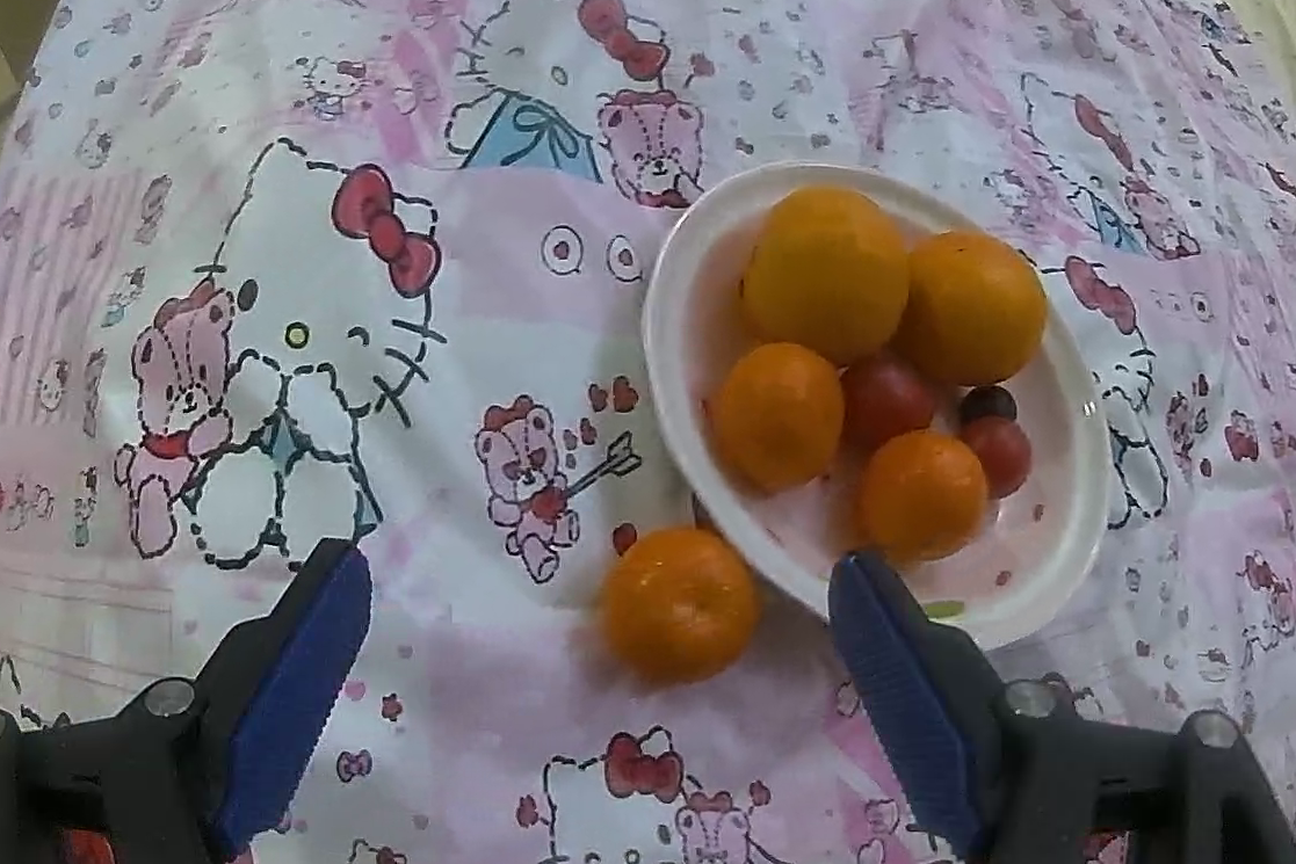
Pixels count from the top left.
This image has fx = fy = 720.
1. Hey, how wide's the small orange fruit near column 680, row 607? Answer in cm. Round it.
Something like 4 cm.
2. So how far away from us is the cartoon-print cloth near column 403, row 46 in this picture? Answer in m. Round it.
0.26 m or so.
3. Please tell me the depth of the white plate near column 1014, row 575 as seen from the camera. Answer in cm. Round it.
21 cm from the camera.
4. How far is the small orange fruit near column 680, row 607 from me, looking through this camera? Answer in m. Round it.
0.17 m from the camera.
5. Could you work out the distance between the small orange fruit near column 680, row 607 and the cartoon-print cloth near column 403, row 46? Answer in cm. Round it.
Approximately 23 cm.
